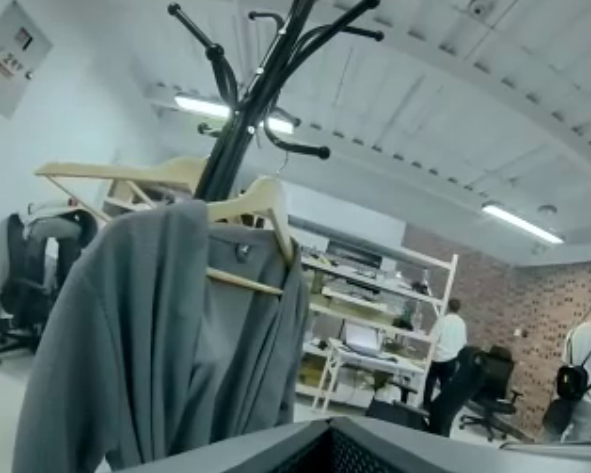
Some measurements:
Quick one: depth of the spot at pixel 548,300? About 293.0 centimetres from the camera.
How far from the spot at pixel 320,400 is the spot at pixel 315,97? Roughly 289.5 centimetres.
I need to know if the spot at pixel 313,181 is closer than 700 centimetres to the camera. yep
